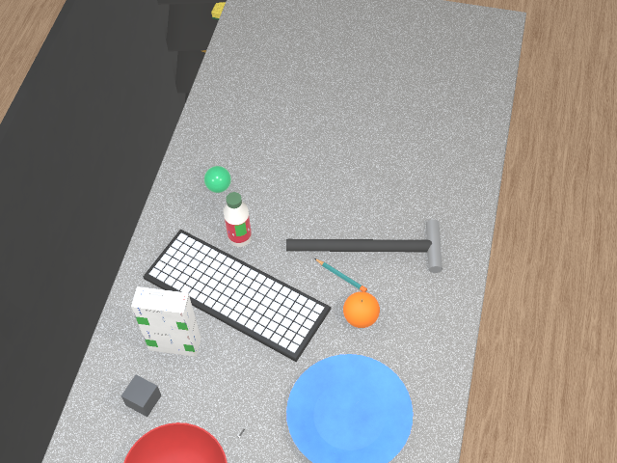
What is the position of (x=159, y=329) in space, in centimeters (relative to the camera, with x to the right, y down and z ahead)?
(-27.0, 17.7, 163.1)

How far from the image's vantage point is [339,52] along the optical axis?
212.2 cm

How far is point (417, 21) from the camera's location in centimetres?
217.0

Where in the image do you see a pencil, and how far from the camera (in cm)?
[342,276], 178.8 cm

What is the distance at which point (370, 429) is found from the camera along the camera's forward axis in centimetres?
162.3

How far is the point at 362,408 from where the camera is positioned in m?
1.65

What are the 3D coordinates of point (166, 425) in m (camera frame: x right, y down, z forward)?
(-0.252, 0.344, 1.594)

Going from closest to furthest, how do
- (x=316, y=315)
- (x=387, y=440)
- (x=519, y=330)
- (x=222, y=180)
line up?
(x=387, y=440) < (x=316, y=315) < (x=222, y=180) < (x=519, y=330)

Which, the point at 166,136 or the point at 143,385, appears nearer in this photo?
the point at 143,385

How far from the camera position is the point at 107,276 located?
2.47 metres

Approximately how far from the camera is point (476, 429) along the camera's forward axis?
98.59 inches

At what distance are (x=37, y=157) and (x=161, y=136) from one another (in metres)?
0.80

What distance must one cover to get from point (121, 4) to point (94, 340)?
913 mm

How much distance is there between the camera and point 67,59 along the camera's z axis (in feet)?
6.50

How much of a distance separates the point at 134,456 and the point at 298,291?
0.44m

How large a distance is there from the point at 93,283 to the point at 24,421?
1.372 feet

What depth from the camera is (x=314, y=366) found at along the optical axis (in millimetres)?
1675

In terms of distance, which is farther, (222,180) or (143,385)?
(222,180)

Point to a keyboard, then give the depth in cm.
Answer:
(239, 294), 176.3 cm
